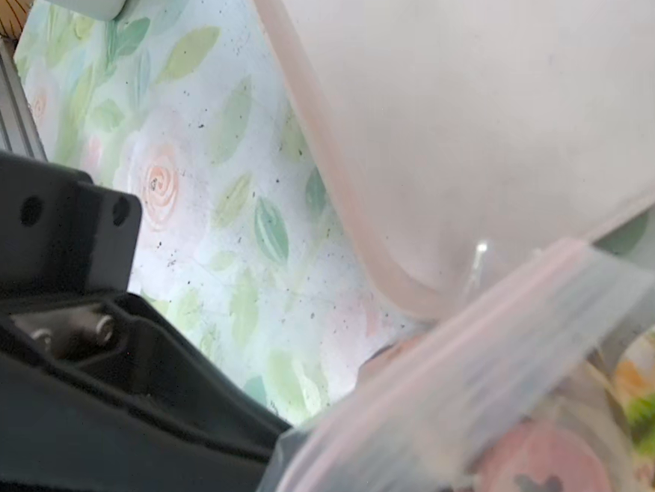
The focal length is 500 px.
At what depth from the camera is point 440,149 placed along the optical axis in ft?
0.630

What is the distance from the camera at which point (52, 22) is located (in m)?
0.437

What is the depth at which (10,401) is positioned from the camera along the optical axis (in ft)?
0.299

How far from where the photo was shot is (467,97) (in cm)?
18.6

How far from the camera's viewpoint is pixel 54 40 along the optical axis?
43.1 cm

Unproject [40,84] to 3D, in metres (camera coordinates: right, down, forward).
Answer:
(-0.241, -0.126, 0.441)

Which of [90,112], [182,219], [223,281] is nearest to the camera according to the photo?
[223,281]

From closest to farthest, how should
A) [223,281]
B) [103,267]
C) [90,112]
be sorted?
[103,267] → [223,281] → [90,112]

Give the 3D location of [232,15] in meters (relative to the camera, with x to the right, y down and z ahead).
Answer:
(-0.053, -0.122, 0.292)

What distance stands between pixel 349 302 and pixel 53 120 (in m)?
0.332

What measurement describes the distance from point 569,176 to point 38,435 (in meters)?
0.156

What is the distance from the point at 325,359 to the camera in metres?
0.225

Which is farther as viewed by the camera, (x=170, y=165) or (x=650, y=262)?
(x=170, y=165)

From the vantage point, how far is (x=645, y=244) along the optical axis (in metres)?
0.144

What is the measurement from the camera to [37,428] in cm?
9.2

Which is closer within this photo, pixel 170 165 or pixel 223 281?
pixel 223 281

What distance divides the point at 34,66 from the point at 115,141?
15.4cm

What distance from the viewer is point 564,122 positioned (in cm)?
16.2

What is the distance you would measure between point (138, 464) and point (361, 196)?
0.143m

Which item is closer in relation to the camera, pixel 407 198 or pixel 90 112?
pixel 407 198

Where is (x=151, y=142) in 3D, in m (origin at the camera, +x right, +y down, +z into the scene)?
(-0.114, -0.062, 0.338)

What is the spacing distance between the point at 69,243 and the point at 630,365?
0.154 m

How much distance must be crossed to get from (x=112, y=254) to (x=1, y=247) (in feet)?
0.102
